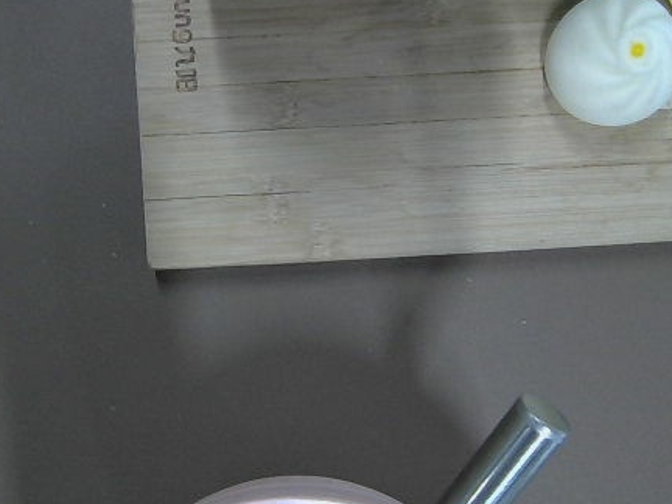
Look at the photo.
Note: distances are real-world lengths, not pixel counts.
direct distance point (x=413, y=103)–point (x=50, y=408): 23.3 centimeters
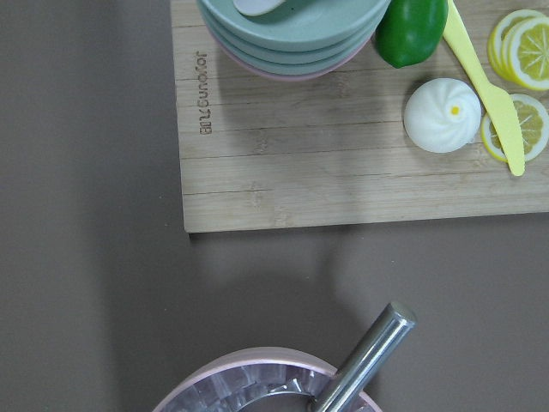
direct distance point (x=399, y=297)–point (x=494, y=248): 9.4 centimeters
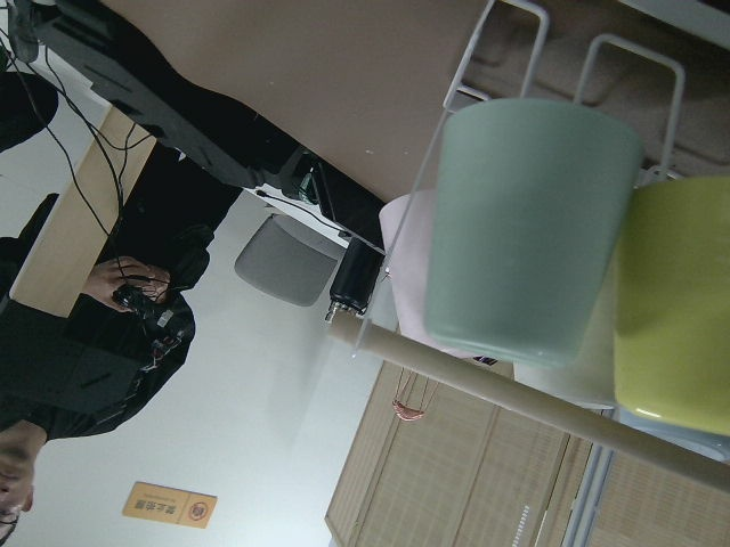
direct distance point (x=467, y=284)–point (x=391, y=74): 21.6 centimeters
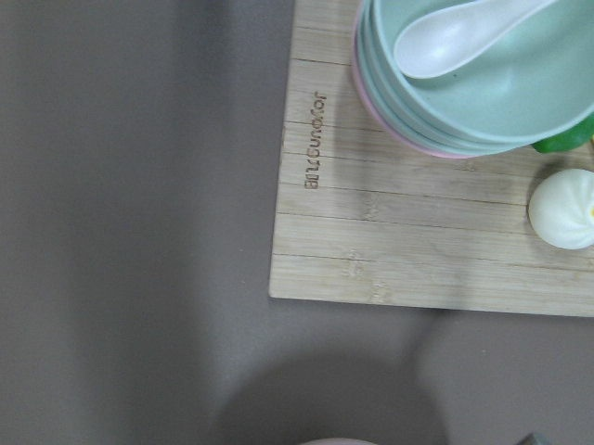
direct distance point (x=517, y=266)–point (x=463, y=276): 4.4 centimeters
